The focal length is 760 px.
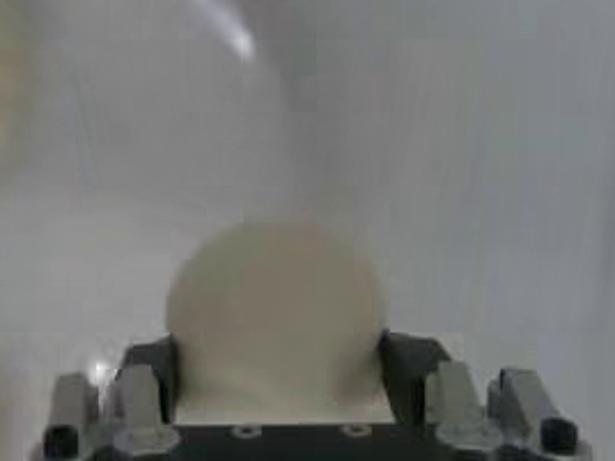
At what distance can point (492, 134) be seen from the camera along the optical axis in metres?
0.385

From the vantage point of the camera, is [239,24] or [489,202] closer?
[239,24]

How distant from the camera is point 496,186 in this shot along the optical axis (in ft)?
1.280

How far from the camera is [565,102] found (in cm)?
40.4

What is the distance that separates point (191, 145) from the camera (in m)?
0.311

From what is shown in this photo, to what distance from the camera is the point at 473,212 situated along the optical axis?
38.5 centimetres

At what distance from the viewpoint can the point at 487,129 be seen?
0.383 metres

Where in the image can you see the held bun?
[276,308]

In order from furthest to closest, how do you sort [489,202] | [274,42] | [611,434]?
[611,434] → [489,202] → [274,42]

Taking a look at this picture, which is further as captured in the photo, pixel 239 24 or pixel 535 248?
pixel 535 248

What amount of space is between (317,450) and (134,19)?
0.197 metres

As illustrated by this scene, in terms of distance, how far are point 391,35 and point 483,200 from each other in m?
0.096

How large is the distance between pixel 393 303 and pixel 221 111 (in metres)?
0.128

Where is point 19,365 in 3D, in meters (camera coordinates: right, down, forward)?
(-0.113, 0.053, 0.292)

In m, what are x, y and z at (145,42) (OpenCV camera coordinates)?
(-0.065, -0.076, 0.296)

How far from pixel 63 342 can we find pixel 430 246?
0.586 feet

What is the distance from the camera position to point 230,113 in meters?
0.316

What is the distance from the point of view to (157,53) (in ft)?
0.980
